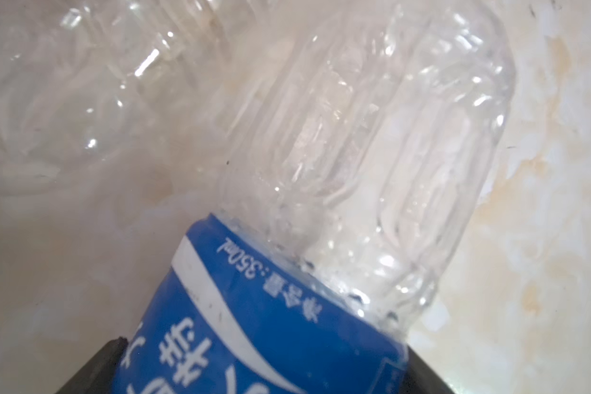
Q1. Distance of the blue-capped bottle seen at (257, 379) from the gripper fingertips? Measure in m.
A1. about 0.04 m

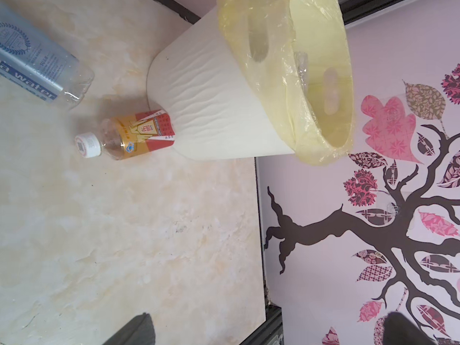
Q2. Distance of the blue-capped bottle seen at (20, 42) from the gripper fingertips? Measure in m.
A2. about 0.37 m

